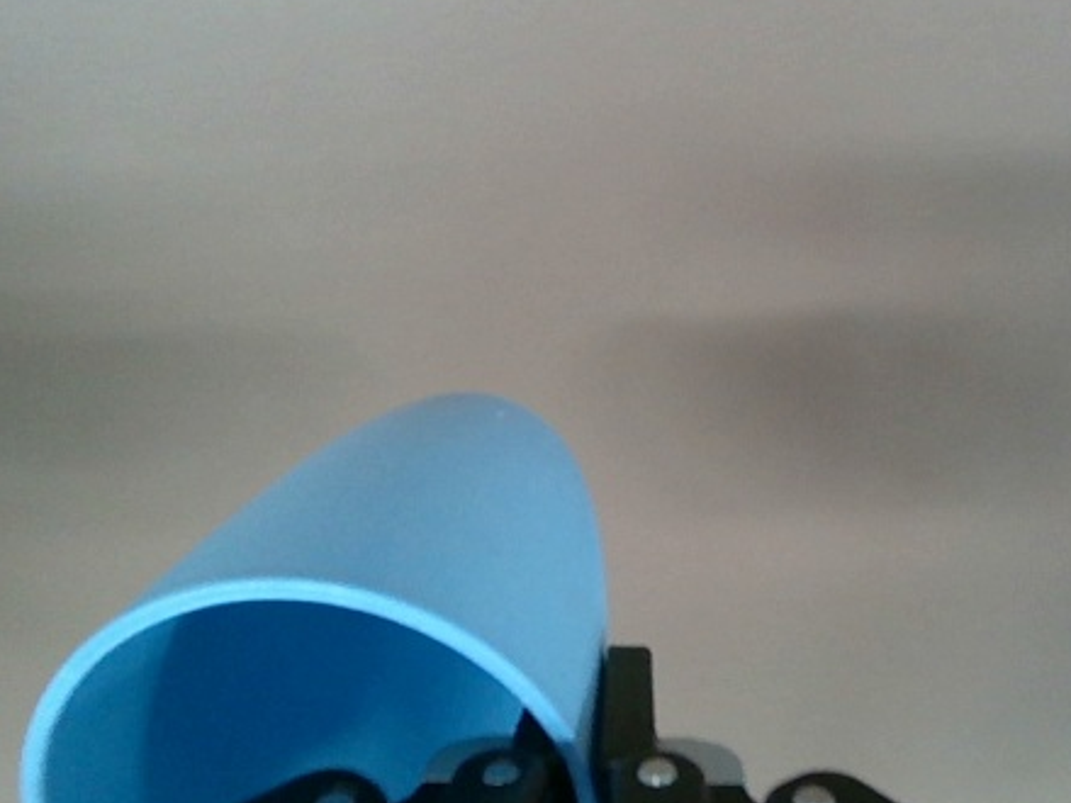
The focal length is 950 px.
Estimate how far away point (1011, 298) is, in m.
0.39
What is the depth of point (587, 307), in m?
0.39
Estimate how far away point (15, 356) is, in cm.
39.6
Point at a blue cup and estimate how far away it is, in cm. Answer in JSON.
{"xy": [402, 599], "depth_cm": 11.8}
